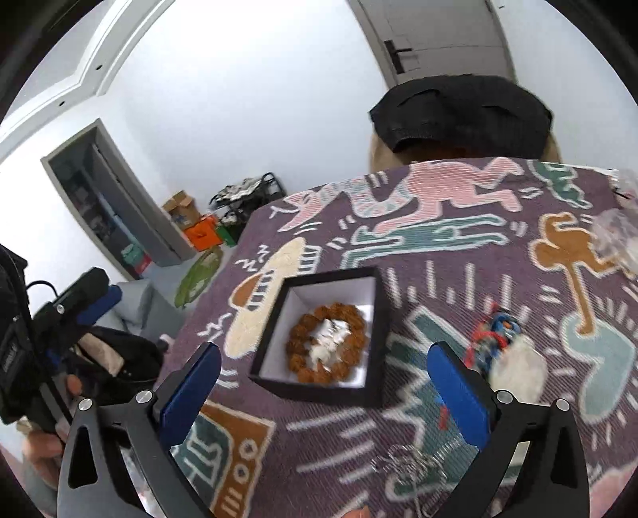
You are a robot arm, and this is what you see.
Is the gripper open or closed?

The gripper is open, with its two jaws spread apart.

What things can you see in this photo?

Patterned cloth, open box, beaded item, chair, doors, cardboard box, gripper jaws

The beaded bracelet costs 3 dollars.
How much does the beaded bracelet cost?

The beaded bracelet costs 3 dollars.

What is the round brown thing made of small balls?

A string of brown beads

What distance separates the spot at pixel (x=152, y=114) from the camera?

147.0 cm

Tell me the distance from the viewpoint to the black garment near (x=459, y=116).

42.5 cm

